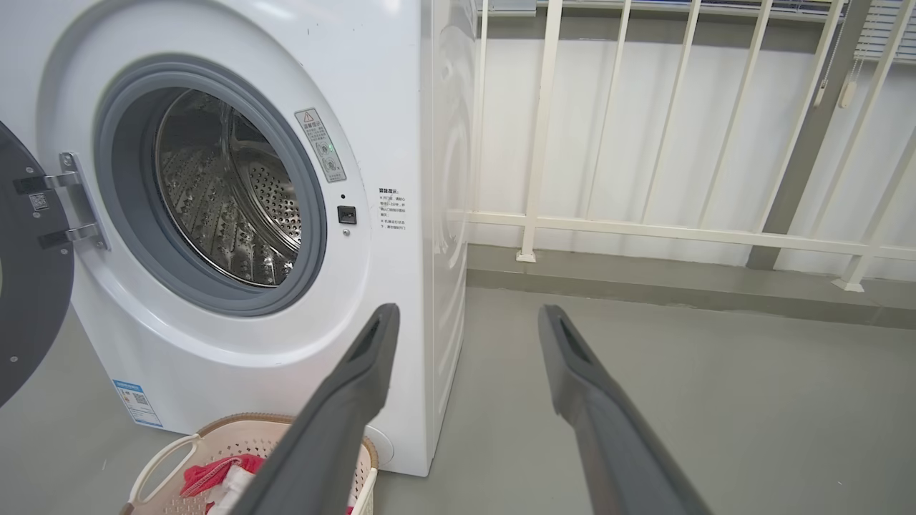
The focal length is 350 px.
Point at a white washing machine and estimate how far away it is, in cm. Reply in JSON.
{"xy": [240, 129], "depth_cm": 71.5}
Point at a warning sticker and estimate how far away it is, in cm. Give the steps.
Position in the image: (306, 116)
Endpoints: (304, 110), (338, 180)
Apparent span = √((338 − 304)² + (180 − 110)²) = 78 px
Physical span ≈ 8.3 cm
Distance from the camera = focal length × physical span ÷ apparent span = 350 × 8.3 ÷ 78 = 37.2 cm
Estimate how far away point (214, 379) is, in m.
0.56
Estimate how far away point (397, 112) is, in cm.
35.7
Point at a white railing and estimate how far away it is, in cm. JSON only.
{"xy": [621, 227], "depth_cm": 118.8}
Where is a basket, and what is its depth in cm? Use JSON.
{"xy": [246, 433], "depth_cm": 54.4}
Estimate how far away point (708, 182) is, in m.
1.18
